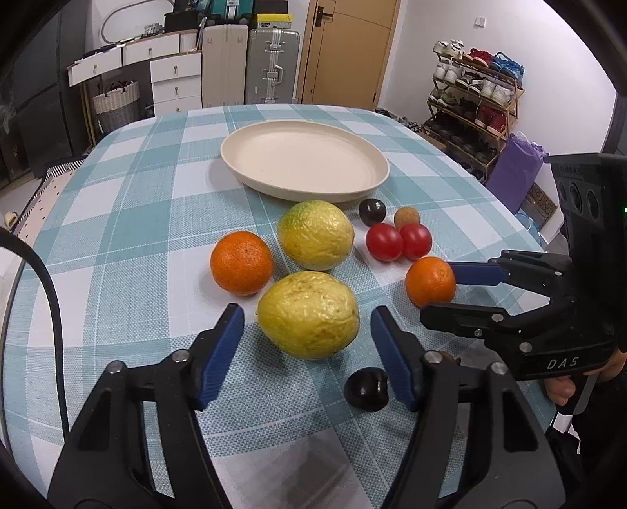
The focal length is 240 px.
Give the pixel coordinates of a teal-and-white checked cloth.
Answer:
(128, 219)

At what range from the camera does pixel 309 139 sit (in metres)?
0.327

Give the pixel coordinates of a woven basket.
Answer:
[115,100]

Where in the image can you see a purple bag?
(513,175)

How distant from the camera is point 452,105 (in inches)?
50.00

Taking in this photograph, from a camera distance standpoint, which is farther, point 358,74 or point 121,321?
point 358,74

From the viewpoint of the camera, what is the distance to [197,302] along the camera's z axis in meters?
0.143

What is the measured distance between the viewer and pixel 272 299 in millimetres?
111

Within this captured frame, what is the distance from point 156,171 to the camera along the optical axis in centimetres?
24.4

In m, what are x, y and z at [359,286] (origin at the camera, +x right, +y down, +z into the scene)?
(0.038, 0.030, 0.171)

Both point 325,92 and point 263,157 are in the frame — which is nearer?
point 263,157

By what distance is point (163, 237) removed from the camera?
6.93 inches

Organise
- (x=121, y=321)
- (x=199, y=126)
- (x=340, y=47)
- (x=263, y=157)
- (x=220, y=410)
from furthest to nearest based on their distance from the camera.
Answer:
(x=340, y=47)
(x=199, y=126)
(x=263, y=157)
(x=121, y=321)
(x=220, y=410)

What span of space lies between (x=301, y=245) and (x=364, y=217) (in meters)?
0.087

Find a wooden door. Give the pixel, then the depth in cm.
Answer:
(345, 51), 169.8 cm

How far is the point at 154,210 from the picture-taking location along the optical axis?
197 mm

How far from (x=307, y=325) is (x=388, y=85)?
2718 millimetres

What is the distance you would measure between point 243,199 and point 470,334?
0.702 ft

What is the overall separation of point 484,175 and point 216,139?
164.8 cm

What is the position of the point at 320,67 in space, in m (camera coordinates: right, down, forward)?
(0.123, -1.626, 1.772)

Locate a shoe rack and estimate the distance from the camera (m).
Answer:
(476, 98), 1.122 m

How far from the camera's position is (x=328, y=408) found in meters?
0.110
